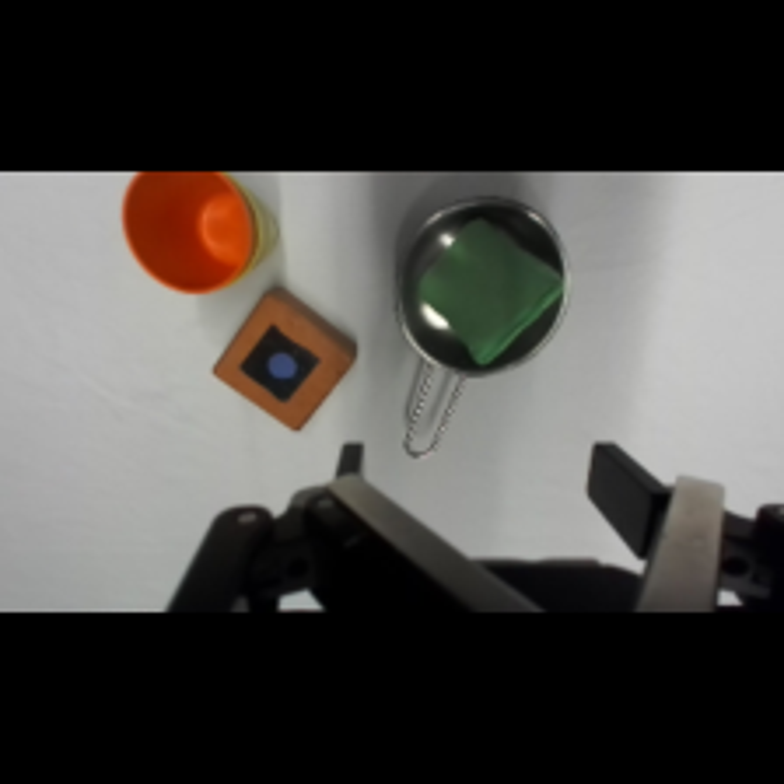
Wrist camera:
how far away is the orange cup at (197, 232) from the block at (288, 362)
Answer: They're about 126 mm apart.
How wide is the block, so I know how far to open the claw?
Answer: About 92 mm.
